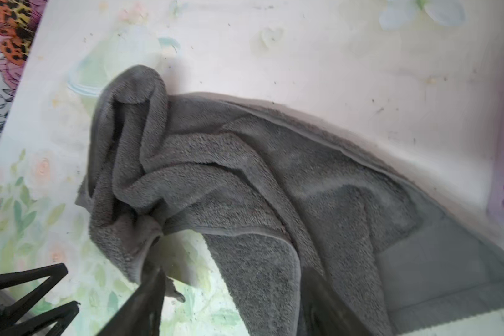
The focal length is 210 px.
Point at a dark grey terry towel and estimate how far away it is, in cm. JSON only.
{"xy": [292, 202], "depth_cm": 27.2}
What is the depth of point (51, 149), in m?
0.44
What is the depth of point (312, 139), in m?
0.26
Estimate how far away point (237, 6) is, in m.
0.35
